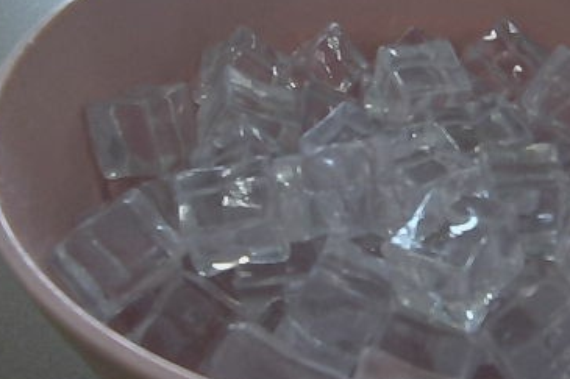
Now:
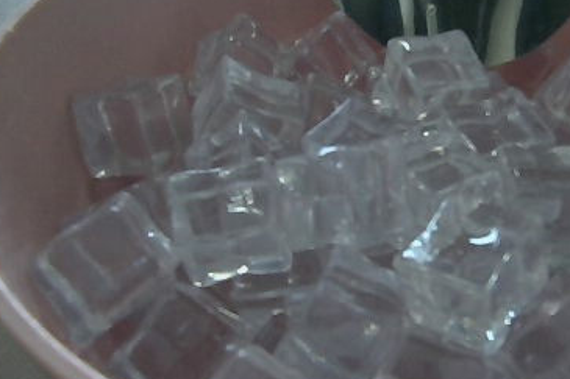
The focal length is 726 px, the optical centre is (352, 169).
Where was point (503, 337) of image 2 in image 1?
[482, 316]
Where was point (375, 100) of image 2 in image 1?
[367, 105]
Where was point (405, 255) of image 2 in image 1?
[392, 241]
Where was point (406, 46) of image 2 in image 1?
[394, 53]
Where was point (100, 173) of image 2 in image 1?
[112, 175]
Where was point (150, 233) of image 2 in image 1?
[159, 226]
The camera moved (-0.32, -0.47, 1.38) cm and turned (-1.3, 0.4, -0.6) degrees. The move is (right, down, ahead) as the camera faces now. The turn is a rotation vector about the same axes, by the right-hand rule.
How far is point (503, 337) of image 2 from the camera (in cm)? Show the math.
Match in image 1: (482, 316)
Lens distortion: small
Without the rotation = (482, 316) rotated by (1.3, -0.4, 0.6) degrees = (475, 300)
Disparity in y = 300 - 337 = -37 px
Pixels from centre = 300 - 169 = 131 px
Depth = (focal length × move down - pixels from centre × move ahead) / disparity = (726 × (-0.47) - 131 × 1.38) / (-37) = (-341.22 - 180.78) / (-37) = -522 / (-37) = 14.1 cm
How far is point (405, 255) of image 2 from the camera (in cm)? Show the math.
Match in image 1: (392, 241)
Lens distortion: small
Without the rotation = (392, 241) rotated by (1.3, -0.4, 0.6) degrees = (386, 225)
Disparity in y = 225 - 255 = -30 px
Pixels from centre = 225 - 169 = 56 px
Depth = (focal length × move down - pixels from centre × move ahead) / disparity = (726 × (-0.47) - 56 × 1.38) / (-30) = (-341.22 - 77.28) / (-30) = -418.5 / (-30) = 13.9 cm
